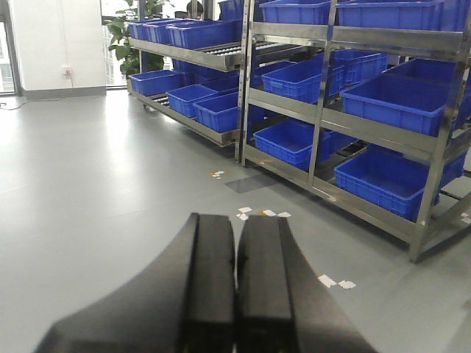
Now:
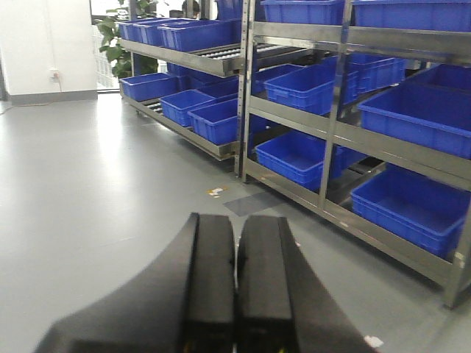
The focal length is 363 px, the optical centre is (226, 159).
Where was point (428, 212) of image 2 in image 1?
[402, 187]
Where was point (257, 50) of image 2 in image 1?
[256, 47]
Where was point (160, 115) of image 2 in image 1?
[166, 107]
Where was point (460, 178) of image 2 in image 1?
[421, 151]
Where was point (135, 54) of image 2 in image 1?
[143, 52]
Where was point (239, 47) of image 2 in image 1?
[240, 45]
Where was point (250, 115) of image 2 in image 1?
[249, 105]
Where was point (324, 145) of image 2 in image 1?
[313, 130]
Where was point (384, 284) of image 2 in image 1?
[361, 244]
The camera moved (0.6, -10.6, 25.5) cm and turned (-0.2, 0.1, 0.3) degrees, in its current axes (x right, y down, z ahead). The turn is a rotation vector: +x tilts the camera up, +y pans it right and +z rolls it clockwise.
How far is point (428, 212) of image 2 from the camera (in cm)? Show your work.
In image 1: (402, 187)
Lens distortion: small
Corrected for the turn = (402, 187) rotated by (0.2, -0.1, -0.3) degrees = (401, 185)
Disparity in x = 401 - 428 = -27 px
Pixels from centre = 401 - 226 = 175 px
Depth = (focal length * move right - pixels from centre * move ahead) / disparity = (363 * 0.6 - 175 * 25.5) / (-27) = (217.8 - 4462.5) / (-27) = -4244.7 / (-27) = 157.2 cm
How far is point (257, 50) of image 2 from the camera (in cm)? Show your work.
In image 1: (256, 47)
Lens distortion: small
Corrected for the turn = (256, 47) rotated by (0.2, -0.1, -0.3) degrees = (255, 45)
Disparity in y = 45 - 50 = -5 px, too small to triangulate
Depth ≈ 203.4 cm
